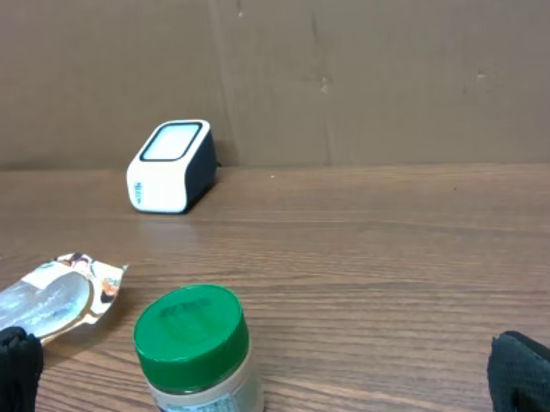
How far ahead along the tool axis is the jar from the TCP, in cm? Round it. 12 centimetres
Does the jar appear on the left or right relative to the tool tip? left
